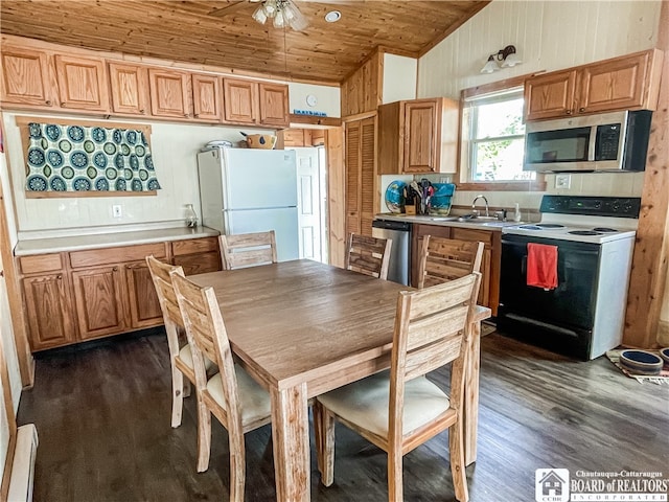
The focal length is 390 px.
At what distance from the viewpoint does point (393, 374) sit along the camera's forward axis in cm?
125

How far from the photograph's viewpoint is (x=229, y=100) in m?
3.81

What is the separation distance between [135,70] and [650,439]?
430cm

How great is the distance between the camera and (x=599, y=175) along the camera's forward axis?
3.08 metres

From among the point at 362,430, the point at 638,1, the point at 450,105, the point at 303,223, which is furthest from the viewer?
the point at 303,223

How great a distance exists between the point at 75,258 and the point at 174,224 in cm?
108

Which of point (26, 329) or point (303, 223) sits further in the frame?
point (303, 223)

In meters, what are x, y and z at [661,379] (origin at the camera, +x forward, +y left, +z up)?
(2.46, -2.06, -0.81)

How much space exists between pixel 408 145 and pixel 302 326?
3.15 metres

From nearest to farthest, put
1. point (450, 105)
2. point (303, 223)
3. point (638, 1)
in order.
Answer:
point (638, 1) < point (450, 105) < point (303, 223)

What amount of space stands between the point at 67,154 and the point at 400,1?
3.24m

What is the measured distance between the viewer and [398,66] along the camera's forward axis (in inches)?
174

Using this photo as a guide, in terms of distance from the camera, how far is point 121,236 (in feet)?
11.1

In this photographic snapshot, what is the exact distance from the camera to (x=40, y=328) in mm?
2867

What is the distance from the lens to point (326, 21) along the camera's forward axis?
3.70 m

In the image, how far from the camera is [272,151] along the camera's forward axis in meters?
3.71

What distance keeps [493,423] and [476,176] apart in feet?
9.02

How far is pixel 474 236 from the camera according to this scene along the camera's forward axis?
3.40 m

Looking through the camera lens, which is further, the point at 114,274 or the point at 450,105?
the point at 450,105

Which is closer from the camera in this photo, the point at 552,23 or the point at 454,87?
the point at 552,23

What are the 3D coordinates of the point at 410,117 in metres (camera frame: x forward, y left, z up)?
(4.12, -0.80, 1.40)

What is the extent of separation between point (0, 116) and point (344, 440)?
326cm

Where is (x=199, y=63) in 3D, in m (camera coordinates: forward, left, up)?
(3.80, 1.32, 1.82)
